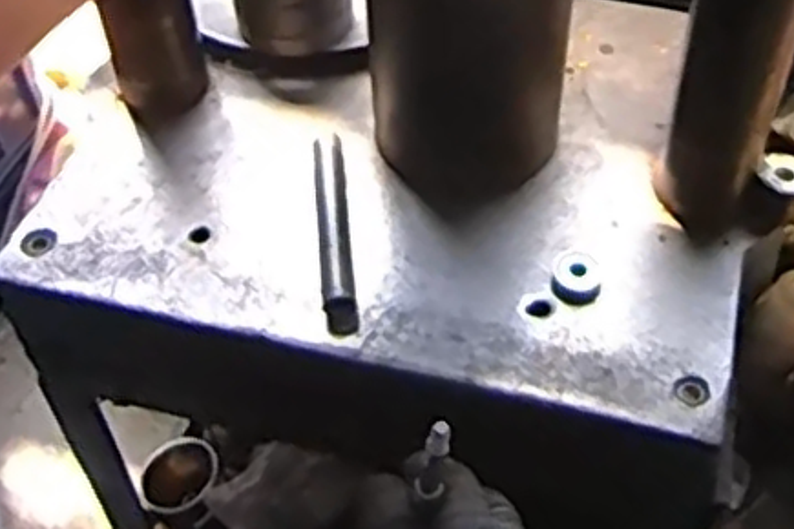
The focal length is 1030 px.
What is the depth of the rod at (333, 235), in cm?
66.3
